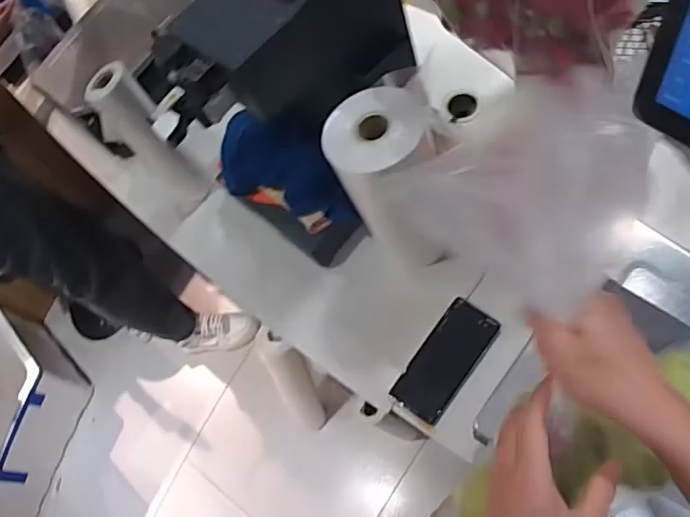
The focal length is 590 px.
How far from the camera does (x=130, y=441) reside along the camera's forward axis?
1478mm

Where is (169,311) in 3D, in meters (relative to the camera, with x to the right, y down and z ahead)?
(-0.468, 0.121, 1.492)

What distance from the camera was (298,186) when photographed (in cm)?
79.9

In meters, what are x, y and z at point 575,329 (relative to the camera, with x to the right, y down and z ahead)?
(0.143, 0.044, 0.343)

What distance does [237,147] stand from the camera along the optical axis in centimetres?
83.0

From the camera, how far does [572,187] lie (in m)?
0.348

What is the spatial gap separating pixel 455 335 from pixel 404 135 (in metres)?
0.271

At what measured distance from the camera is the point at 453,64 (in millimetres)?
780

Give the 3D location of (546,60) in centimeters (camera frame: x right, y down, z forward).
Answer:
(18.9, -20.4, 54.7)

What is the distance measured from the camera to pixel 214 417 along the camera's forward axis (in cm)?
150.5

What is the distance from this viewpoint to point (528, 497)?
0.347m

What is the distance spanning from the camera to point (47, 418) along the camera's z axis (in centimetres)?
138.1

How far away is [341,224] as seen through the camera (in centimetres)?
81.1
